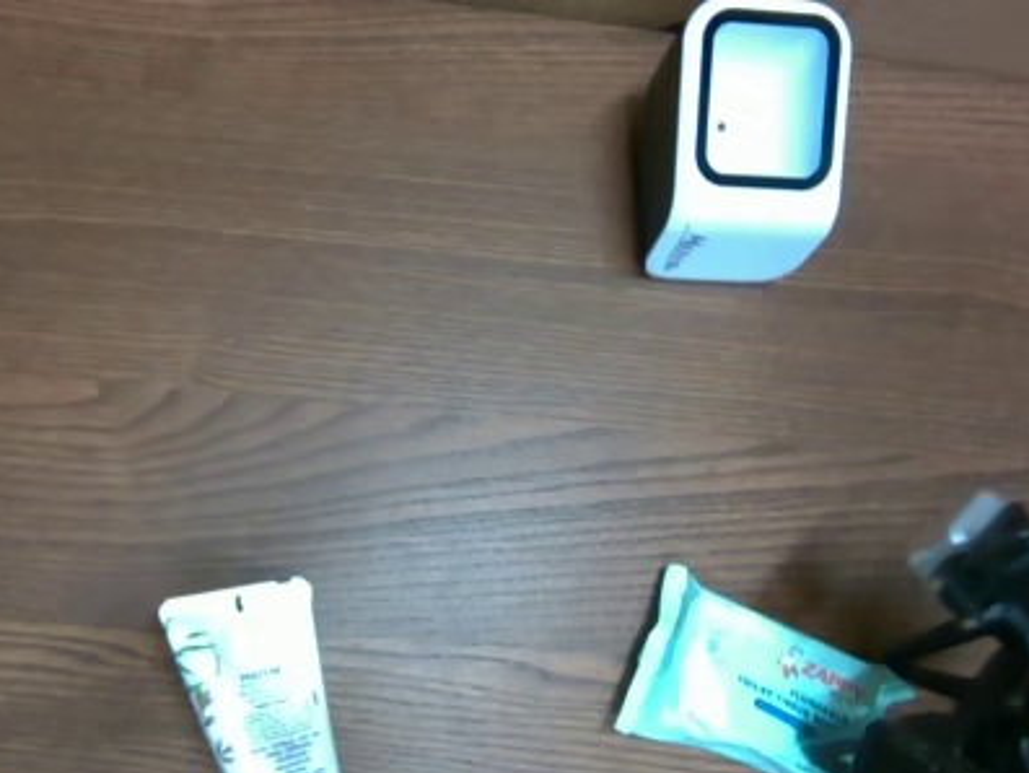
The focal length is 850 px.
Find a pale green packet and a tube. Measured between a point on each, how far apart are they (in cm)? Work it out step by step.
Pale green packet: at (747, 691), depth ≈ 41.6 cm
Tube: at (237, 631), depth ≈ 38.5 cm
Offset across the image ≈ 25.0 cm
Depth offset = 41.6 - 38.5 = 3.1 cm
Distance = sqrt(offset across the image^2 + depth offset^2) = sqrt(25.0^2 + 3.1^2) = 25.2 cm
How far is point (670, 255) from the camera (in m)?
0.455
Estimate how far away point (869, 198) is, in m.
0.505
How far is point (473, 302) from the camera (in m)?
0.464
